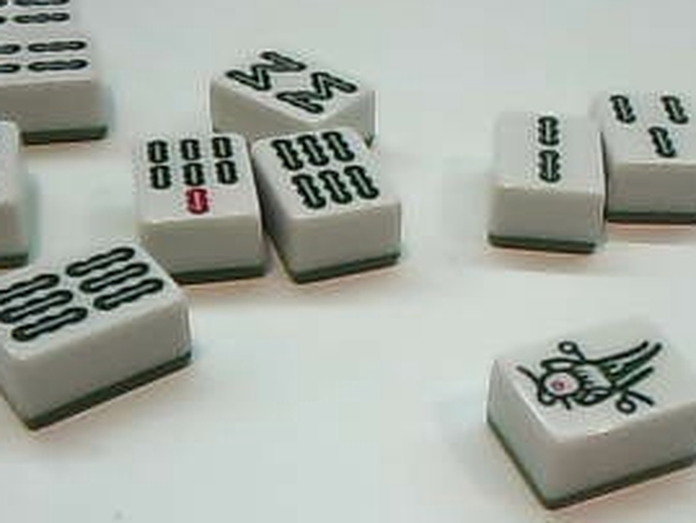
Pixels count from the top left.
real distance the bird-marked tile at [601, 407] to the spot at [254, 14] (cm): 26
the spot at [3, 247] observed depth (cm): 33
how much farther the spot at [420, 94] is than the bird-marked tile at [601, 407] (cm): 16
the spot at [601, 418] depth value (cm): 26
distant one of the spot at [107, 459], the spot at [254, 14]: spot at [254, 14]
viewer distance to the spot at [192, 9] (cm): 47
the spot at [283, 446] z-depth (cm): 28
